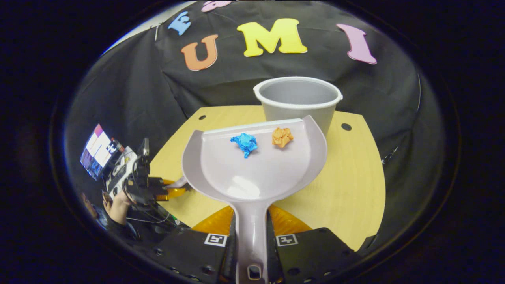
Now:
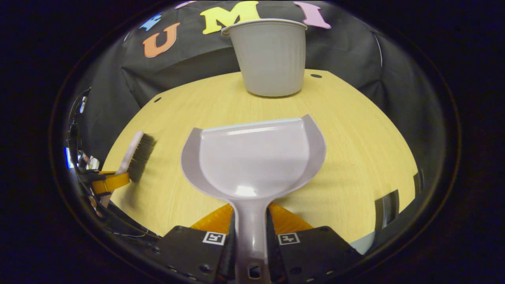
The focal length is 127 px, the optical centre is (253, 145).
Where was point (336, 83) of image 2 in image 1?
[357, 143]
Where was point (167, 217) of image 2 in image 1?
hidden
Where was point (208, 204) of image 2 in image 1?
hidden
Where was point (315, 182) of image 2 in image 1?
hidden
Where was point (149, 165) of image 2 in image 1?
hidden
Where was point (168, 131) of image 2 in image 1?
hidden
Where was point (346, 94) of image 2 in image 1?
[357, 161]
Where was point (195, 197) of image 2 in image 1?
hidden
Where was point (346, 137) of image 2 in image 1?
[321, 208]
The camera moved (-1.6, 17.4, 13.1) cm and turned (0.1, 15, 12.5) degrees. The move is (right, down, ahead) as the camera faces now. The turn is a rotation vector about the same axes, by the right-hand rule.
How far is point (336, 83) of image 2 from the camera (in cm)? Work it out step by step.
Match in image 1: (357, 143)
Lens distortion: too large to triangulate
Depth ≈ 33.9 cm
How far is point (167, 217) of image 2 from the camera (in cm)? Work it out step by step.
Match in image 1: hidden, so can't triangulate
Depth ≈ 12.9 cm
